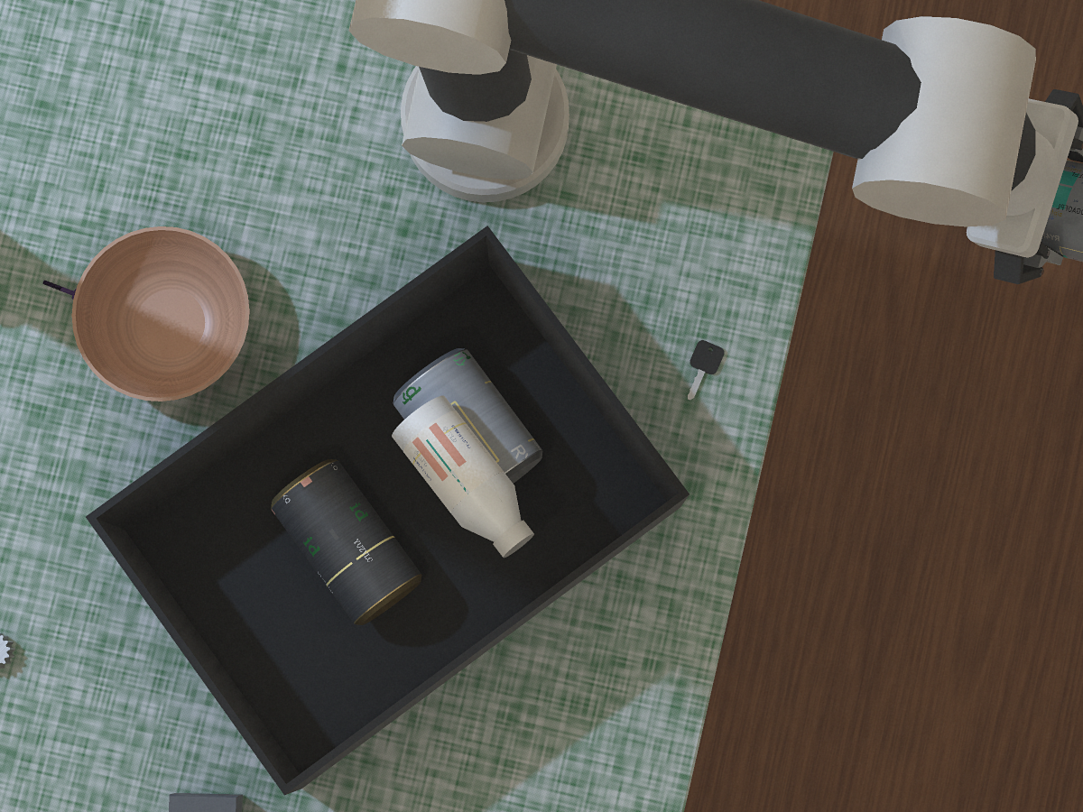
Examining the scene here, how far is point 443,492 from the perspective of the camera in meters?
1.689

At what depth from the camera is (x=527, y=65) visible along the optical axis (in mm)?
1671

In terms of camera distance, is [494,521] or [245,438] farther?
[245,438]

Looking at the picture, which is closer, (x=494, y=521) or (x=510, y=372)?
(x=494, y=521)

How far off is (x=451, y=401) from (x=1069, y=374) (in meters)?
1.263

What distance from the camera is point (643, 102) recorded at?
1.848 m

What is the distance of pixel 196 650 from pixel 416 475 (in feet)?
0.765

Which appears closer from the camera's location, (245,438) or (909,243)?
(245,438)

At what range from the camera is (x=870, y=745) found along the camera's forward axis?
8.878 ft

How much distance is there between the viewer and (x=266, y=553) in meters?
1.795

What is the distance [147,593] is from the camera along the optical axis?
167.4 cm

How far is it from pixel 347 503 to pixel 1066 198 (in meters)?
0.605

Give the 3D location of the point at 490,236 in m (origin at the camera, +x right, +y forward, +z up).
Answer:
(-0.039, 1.710, 0.131)

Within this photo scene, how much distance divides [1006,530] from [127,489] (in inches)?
54.54

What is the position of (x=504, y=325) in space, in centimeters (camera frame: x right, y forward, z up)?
(-3.0, 182.0, 6.7)

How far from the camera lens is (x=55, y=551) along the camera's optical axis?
179.9cm

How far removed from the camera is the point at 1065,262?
2785mm
